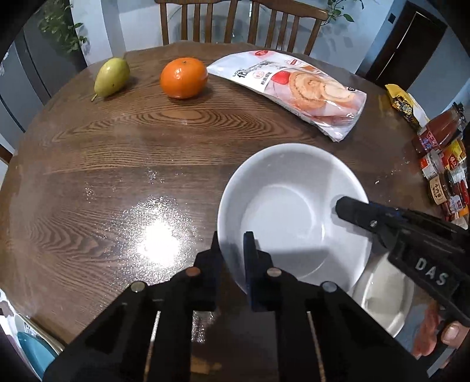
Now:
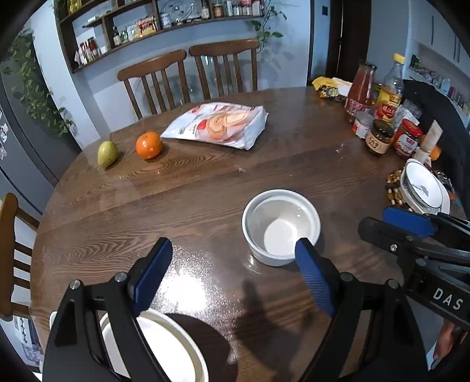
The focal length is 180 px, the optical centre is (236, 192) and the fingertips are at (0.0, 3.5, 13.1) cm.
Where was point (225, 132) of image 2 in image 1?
[322, 107]
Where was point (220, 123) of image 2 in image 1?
[315, 89]
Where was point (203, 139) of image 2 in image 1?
[278, 99]
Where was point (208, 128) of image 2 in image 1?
[293, 87]
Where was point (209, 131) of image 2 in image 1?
[294, 92]
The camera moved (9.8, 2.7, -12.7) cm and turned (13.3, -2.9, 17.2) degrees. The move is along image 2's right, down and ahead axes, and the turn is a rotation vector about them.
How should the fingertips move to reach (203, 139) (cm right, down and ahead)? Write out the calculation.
Match in image 1: (278, 99)
Lens distortion: large, but it has little effect on this depth
Corrected for the turn = (278, 99) rotated by (-13.3, 2.9, -17.2) degrees = (262, 137)
Disparity in x = 262 − 203 = 59 px
Pixels from centre = 262 − 236 = 26 px
Depth = (focal length × move right − pixels from centre × move ahead) ÷ disparity = (180 × 9.8 − 26 × (-12.7)) ÷ 59 = (1764 − (-330.2)) ÷ 59 = 2094.2 ÷ 59 = 35.5 cm
Right of the camera ≈ -6.7 cm
Down from the camera ≈ -10.8 cm
From the fingertips = (right, down, depth) − fingertips = (-6.7, -10.8, 35.5) − (0.0, 3.5, 13.1) = (-6.7, -14.3, 22.4) cm
Would the fingertips close on that exact spot? no
